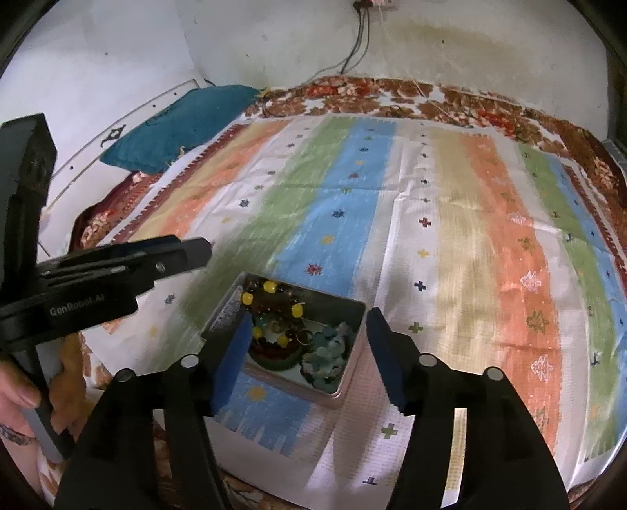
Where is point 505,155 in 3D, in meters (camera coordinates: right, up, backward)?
(0.514, 0.269, -0.447)

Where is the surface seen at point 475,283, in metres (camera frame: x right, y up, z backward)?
(0.214, -0.036, -0.264)

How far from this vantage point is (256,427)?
0.626ft

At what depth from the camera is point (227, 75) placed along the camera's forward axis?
92.8 cm

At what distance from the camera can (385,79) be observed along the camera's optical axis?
0.738 meters

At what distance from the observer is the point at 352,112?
69.4 centimetres

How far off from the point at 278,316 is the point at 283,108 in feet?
2.748

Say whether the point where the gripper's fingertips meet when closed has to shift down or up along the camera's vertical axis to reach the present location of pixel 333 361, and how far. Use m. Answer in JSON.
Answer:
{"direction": "down", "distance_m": 0.070}

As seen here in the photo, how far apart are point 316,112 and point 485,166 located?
1.912 ft

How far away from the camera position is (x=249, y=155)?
58.9 cm

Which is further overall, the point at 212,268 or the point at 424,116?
the point at 424,116

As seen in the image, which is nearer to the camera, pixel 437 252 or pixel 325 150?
pixel 437 252

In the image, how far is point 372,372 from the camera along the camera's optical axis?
21.8 cm

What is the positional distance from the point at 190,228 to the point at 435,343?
1.463 ft

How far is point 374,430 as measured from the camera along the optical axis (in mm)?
173

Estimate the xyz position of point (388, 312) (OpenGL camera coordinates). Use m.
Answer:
(0.088, -0.064, -0.265)

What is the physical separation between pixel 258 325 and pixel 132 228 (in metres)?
0.465

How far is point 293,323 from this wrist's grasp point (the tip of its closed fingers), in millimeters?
136

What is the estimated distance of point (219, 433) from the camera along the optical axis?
0.602 ft

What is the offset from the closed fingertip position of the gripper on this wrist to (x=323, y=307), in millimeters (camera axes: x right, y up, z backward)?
(10, -15, -112)

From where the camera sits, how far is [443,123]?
582 mm

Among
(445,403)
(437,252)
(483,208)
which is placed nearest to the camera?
(445,403)

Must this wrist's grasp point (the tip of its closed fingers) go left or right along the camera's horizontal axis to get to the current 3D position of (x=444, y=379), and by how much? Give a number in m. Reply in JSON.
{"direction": "right", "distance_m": 0.045}

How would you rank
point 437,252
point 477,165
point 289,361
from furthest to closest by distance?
point 477,165
point 437,252
point 289,361

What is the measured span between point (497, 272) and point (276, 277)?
31.3 cm

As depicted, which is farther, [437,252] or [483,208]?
[483,208]

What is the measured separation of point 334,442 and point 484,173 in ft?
1.820
